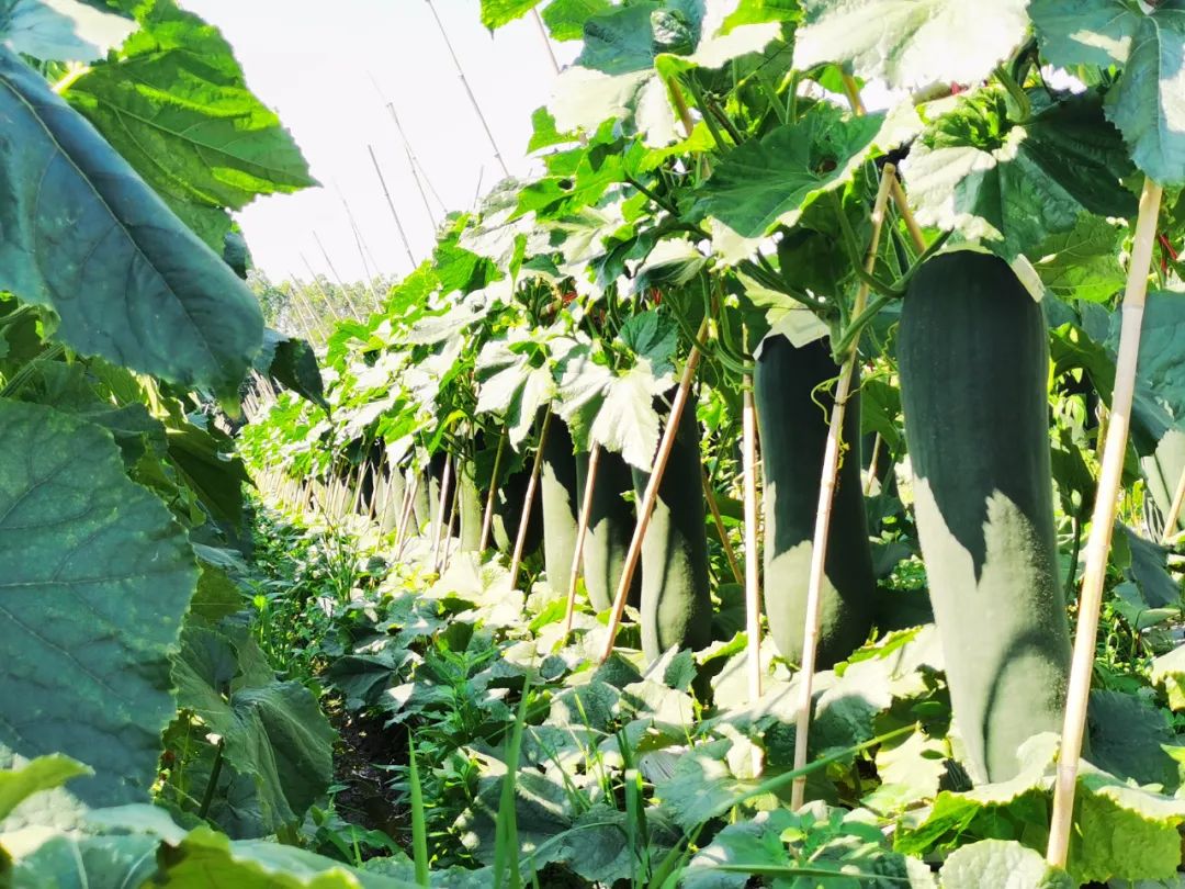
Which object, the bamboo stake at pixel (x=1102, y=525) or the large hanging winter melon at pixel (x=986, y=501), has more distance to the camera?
The large hanging winter melon
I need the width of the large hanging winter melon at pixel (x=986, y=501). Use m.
Approx. 0.184 metres
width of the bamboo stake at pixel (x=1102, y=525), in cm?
Approx. 2.2 centimetres
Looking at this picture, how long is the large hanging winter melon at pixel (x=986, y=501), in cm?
Approx. 71.1 centimetres
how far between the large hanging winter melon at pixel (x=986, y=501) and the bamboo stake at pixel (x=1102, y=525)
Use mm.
Approx. 323 millimetres
